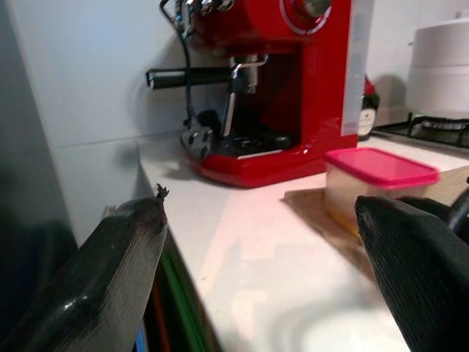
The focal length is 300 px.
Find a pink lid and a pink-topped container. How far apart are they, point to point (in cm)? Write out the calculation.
Pink lid: at (382, 169), depth ≈ 25.9 cm
Pink-topped container: at (359, 171), depth ≈ 25.9 cm
Offset across the image ≈ 2.0 cm
Depth offset = 25.9 − 25.9 = 0.0 cm
Distance = √(offset across the image² + depth offset²) = √(2.0² + 0.0²) = 2.0 cm
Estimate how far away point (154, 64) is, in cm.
55.2
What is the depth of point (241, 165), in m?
0.407
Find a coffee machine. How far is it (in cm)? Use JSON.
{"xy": [294, 76], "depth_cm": 42.3}
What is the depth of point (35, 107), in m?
0.418
